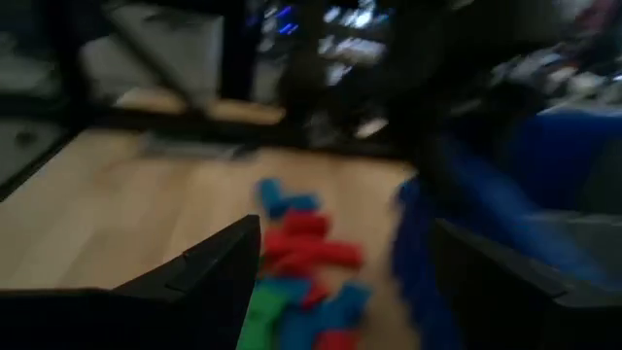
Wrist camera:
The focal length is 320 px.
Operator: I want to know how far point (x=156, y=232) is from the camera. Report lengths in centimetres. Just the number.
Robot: 37.9
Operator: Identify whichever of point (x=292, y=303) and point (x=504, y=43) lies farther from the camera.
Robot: point (x=292, y=303)
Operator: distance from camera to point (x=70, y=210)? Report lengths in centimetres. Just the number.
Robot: 38.2
